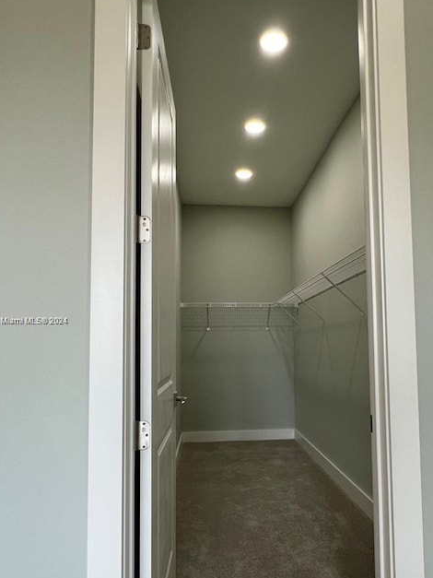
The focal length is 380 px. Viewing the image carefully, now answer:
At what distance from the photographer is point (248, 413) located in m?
4.47

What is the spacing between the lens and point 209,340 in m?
4.57

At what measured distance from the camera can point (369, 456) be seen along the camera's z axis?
2395 millimetres

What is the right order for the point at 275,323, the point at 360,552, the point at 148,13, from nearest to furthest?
the point at 148,13, the point at 360,552, the point at 275,323

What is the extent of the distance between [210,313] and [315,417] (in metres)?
1.71

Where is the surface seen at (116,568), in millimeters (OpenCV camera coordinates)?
(-258, 722, 952)

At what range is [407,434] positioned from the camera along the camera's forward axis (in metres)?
1.04

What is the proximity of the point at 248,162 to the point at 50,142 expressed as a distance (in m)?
2.79

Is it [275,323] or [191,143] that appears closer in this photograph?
[191,143]

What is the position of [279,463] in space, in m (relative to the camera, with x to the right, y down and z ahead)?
(0.61, 1.69, 3.54)

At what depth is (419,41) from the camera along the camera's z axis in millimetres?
1210

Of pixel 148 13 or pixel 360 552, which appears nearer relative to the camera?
pixel 148 13

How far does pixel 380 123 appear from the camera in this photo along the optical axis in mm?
1164

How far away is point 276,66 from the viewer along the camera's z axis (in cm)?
239

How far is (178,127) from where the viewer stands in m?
3.11

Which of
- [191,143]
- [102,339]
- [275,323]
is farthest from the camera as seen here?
[275,323]

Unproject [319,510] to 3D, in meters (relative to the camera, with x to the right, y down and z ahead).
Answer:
(0.71, 1.53, 2.49)

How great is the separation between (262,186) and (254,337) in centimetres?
173

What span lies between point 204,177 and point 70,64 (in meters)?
2.94

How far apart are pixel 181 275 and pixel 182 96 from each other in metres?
2.13

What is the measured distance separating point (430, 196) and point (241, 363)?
361 centimetres

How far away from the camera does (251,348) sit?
4571 mm

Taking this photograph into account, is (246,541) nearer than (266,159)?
Yes
